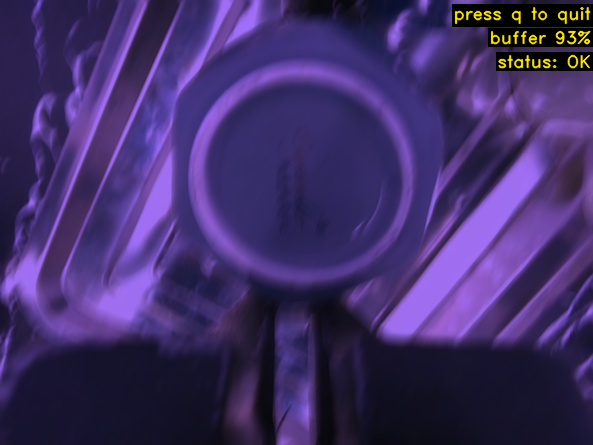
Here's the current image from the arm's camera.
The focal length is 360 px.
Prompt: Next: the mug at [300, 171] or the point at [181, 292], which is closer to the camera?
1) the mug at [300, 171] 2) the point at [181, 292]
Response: 1

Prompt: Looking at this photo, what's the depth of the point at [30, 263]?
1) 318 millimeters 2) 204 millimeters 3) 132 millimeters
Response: 2

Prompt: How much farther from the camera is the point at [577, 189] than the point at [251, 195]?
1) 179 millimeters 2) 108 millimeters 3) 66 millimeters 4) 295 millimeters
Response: 2

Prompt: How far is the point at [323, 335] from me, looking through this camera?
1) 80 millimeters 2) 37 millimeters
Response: 1

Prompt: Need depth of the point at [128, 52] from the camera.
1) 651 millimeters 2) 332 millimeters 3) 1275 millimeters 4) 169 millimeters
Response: 4

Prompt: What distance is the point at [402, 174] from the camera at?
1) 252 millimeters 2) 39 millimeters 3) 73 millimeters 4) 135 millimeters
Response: 3

